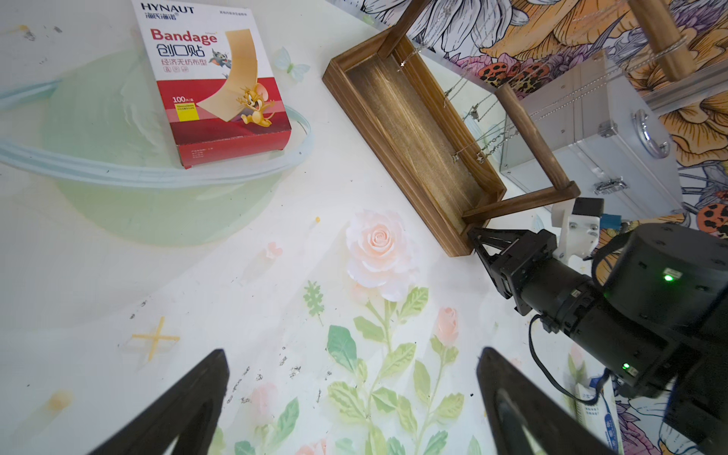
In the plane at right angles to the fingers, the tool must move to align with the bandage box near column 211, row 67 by 13.5 cm left and 10.0 cm up.
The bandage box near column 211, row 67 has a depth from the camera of 23.8 cm.
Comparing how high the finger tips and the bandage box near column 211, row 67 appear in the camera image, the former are lower.
